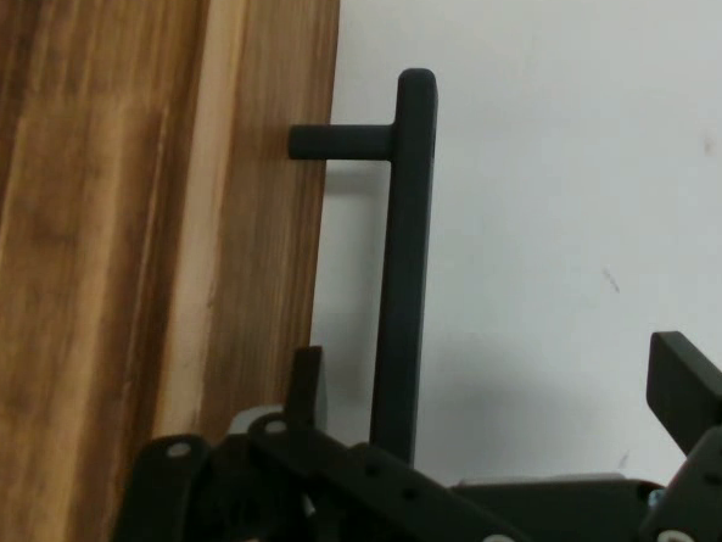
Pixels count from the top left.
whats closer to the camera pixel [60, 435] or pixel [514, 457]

pixel [60, 435]

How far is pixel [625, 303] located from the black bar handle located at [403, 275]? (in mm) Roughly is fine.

94 mm

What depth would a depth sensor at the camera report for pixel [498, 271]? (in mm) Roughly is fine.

311 mm

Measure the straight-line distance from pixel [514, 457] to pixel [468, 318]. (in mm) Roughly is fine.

58 mm

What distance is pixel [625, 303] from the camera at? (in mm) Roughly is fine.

297 mm

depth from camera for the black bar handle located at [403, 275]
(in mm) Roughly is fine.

273 mm

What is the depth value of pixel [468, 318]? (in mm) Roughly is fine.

308 mm

